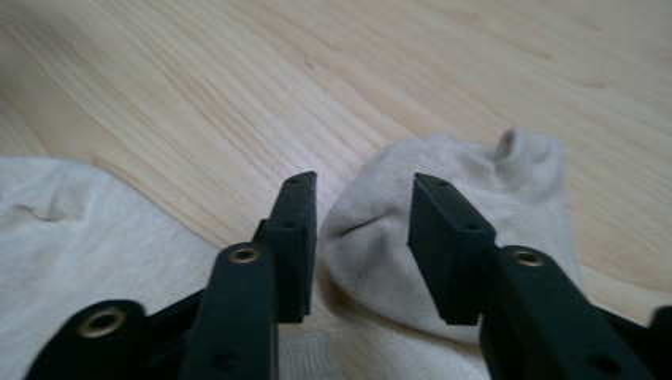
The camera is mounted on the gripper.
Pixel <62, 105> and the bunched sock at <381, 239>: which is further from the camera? Farther: pixel <62, 105>
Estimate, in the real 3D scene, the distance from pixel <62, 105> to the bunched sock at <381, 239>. I'd say 15.1 cm.
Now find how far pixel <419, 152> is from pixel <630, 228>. I get 9.9 cm.
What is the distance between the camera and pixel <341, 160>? It's about 14.9 cm away.
